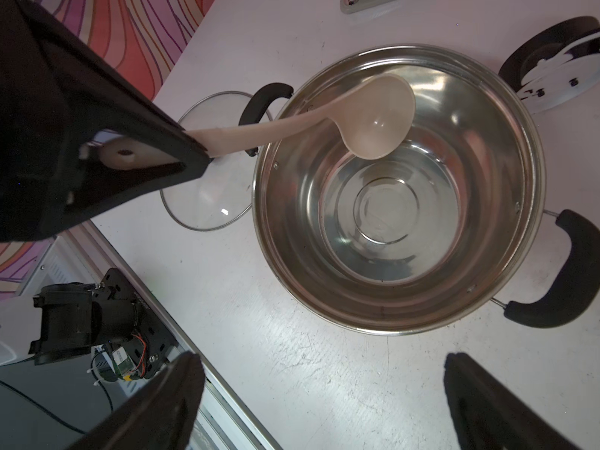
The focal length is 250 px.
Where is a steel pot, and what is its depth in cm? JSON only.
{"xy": [394, 240], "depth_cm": 34.0}
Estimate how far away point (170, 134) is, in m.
0.12
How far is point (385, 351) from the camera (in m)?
0.31
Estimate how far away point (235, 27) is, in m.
0.51
